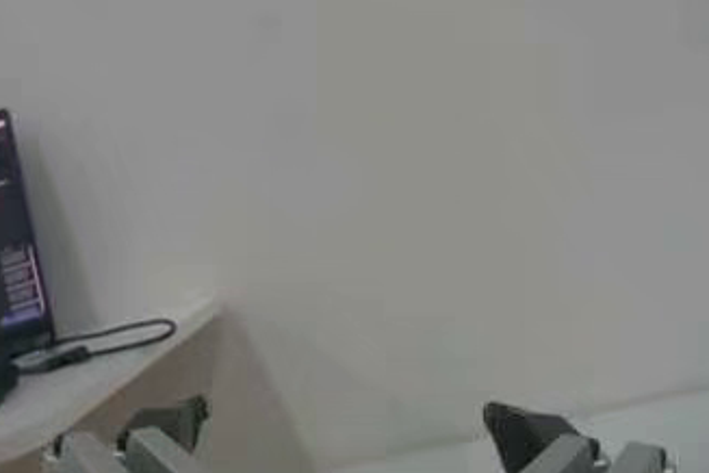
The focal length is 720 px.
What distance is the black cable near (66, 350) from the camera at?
63.4 cm
